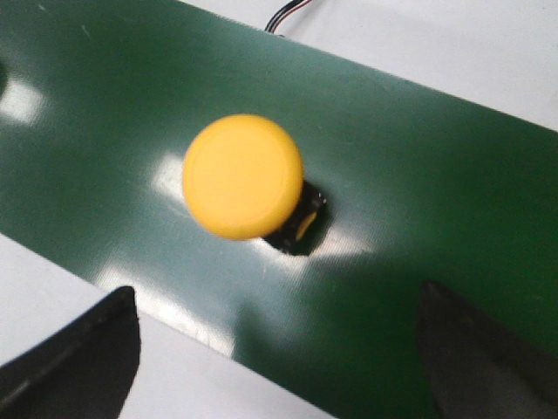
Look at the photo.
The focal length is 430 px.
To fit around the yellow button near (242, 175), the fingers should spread 3 centimetres.
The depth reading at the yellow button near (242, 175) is 12 centimetres.
